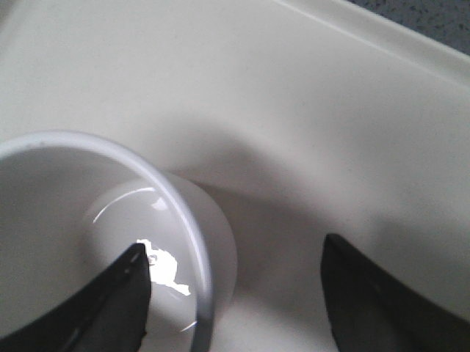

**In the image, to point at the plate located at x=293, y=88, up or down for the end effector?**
up

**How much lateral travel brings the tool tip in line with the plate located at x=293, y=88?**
right 0.027 m

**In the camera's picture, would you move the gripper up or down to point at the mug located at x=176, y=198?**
up

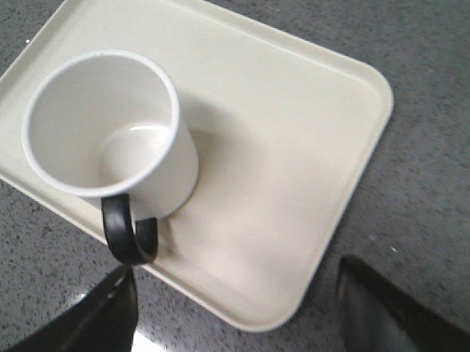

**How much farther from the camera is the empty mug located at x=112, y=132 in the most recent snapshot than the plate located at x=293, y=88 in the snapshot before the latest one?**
0.141 m

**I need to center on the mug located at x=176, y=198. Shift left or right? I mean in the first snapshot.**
left

